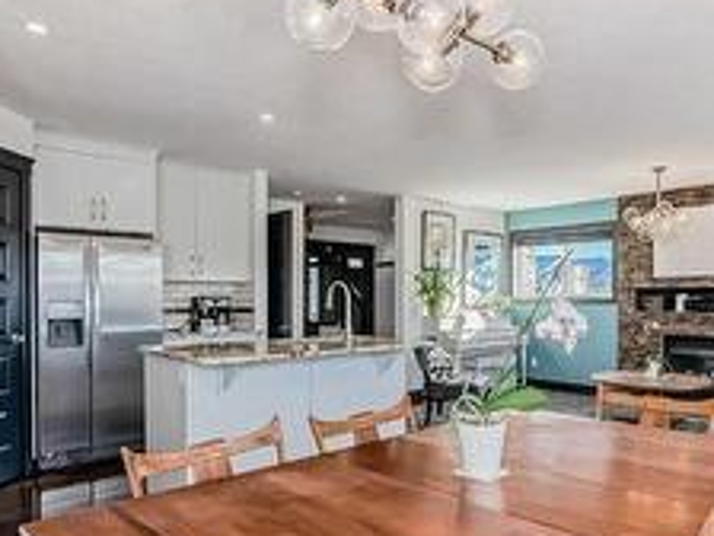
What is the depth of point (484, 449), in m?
1.616
